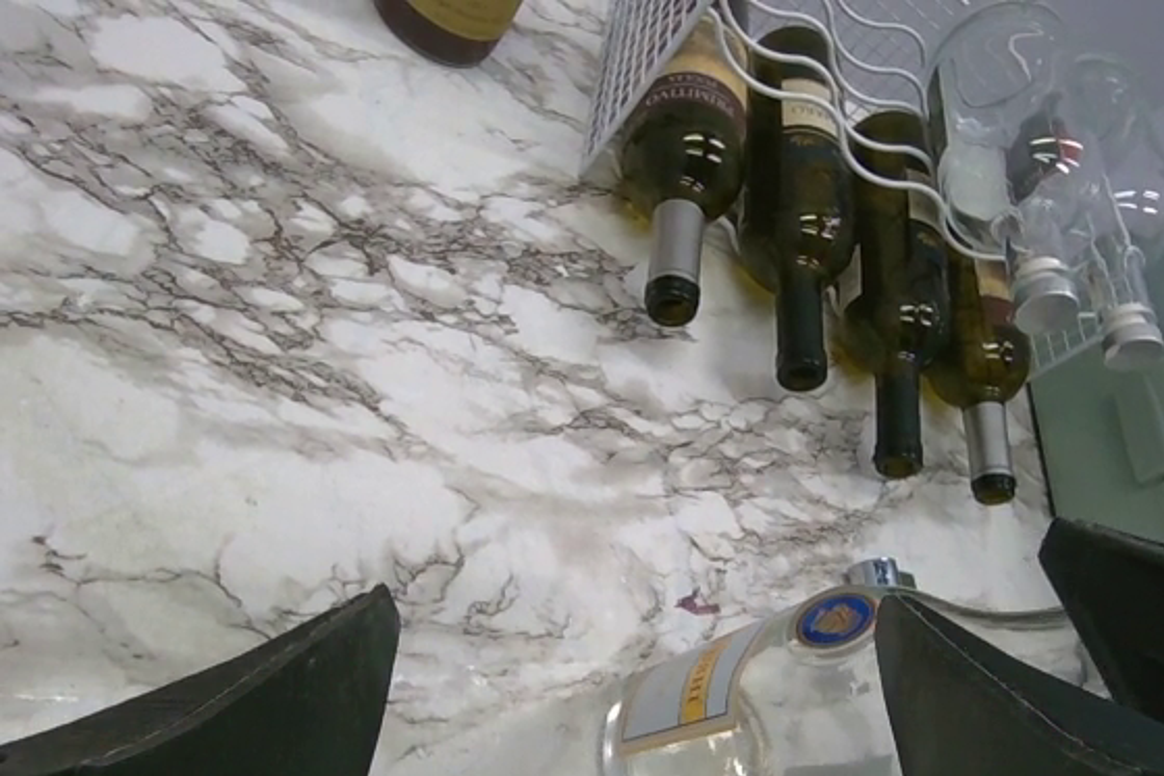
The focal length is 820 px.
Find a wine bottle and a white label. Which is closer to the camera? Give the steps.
Wine bottle: at (686, 130), depth ~ 45.3 cm
White label: at (797, 113), depth ~ 52.7 cm
Compare the depths: 45.3 < 52.7
Closer: wine bottle
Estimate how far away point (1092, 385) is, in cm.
66.8
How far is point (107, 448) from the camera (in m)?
0.289
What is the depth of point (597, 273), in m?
0.470
